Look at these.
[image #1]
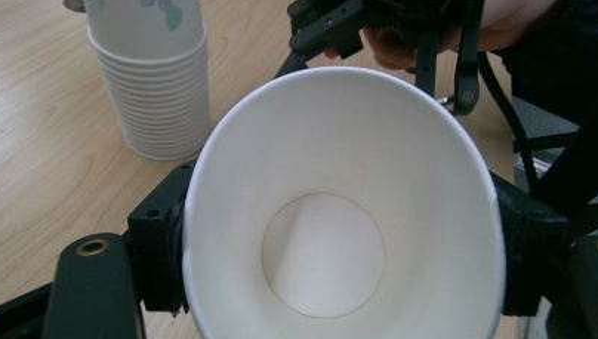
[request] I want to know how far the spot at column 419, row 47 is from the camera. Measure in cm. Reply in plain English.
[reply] Close to 17.5 centimeters.
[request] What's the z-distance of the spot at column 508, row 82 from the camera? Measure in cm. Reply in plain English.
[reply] I'd estimate 44.7 centimeters.
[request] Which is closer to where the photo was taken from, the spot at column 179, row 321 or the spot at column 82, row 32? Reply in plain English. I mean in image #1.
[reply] the spot at column 179, row 321
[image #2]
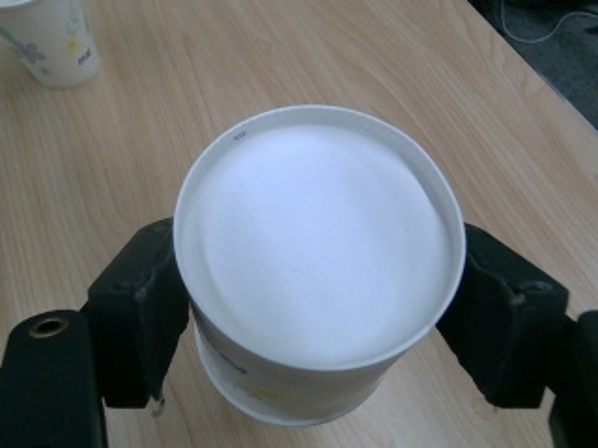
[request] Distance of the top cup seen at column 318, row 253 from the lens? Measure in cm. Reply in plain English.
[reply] Its depth is about 8.2 centimeters.
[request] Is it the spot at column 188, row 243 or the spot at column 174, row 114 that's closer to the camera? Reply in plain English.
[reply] The spot at column 188, row 243 is closer to the camera.
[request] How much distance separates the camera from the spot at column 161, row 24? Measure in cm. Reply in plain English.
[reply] About 34.4 centimeters from the camera.
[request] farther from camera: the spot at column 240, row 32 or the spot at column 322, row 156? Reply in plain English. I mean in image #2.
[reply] the spot at column 240, row 32
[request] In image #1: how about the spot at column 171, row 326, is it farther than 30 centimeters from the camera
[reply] Nope
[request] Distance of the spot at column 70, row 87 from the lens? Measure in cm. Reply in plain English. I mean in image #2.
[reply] The spot at column 70, row 87 sits about 30.9 centimeters away.
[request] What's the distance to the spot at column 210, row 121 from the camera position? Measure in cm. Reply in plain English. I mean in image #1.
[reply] It's about 28.4 centimeters away.
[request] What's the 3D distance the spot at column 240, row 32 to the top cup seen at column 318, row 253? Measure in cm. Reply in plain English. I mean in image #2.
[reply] About 31.7 centimeters apart.
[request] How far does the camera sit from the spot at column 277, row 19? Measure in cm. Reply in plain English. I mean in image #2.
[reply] That's 35.4 centimeters.
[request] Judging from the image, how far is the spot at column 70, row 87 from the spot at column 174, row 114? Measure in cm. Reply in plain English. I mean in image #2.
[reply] ~9.0 centimeters
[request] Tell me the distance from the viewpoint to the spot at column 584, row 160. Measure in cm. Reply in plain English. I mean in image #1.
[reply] Looks like 32.8 centimeters.
